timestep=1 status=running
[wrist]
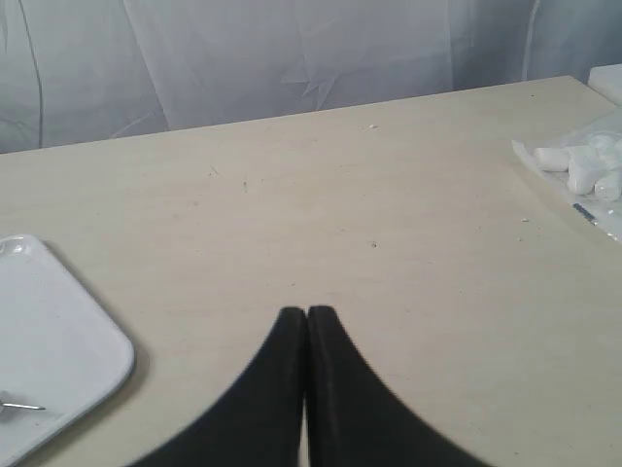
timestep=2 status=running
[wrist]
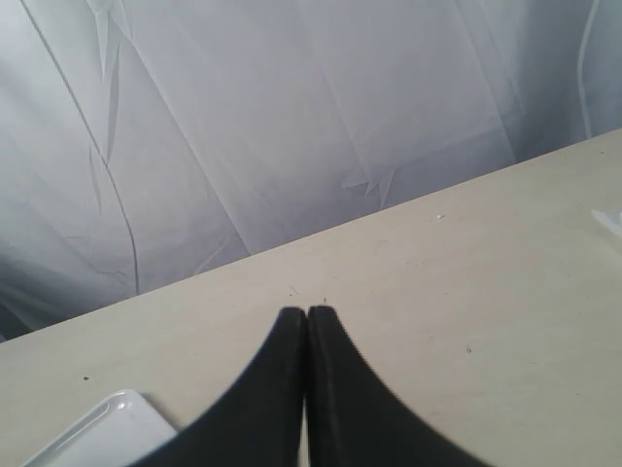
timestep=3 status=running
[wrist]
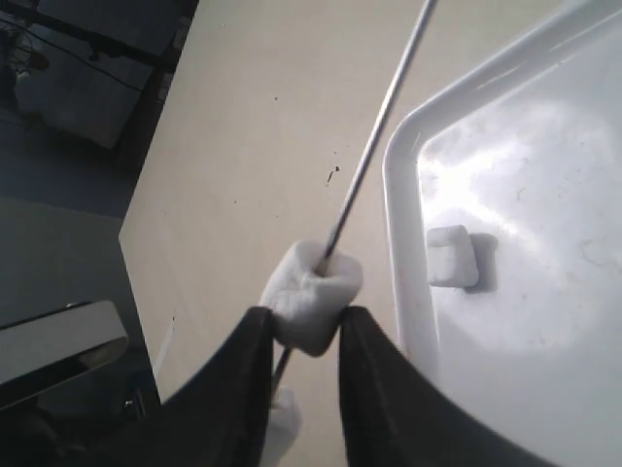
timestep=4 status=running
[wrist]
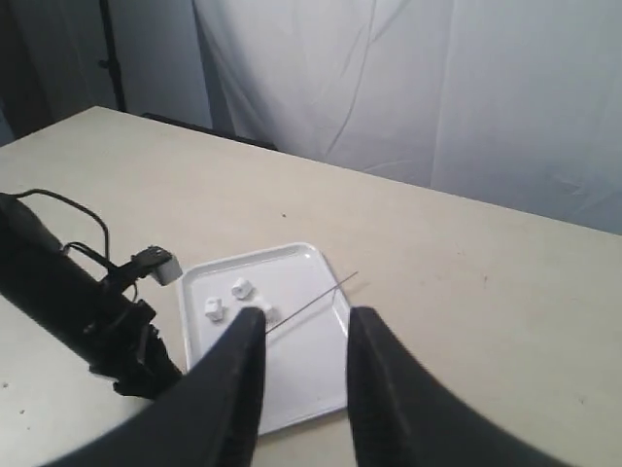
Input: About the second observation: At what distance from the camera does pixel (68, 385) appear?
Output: Roughly 23.1 in
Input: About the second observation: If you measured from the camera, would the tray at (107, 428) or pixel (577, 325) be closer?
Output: Pixel (577, 325)
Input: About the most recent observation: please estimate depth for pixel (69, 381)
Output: Roughly 20.2 in
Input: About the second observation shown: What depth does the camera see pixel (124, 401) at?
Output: Roughly 19.7 in
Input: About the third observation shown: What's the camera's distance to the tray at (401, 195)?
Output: Roughly 10.0 in
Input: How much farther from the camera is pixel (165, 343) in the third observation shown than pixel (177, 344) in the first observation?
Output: 6.5 in
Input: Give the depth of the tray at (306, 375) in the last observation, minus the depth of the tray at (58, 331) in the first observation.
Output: 5.4 in
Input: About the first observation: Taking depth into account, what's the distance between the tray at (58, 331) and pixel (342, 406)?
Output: Roughly 14.3 in
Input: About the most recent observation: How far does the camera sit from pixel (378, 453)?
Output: Roughly 3.2 in
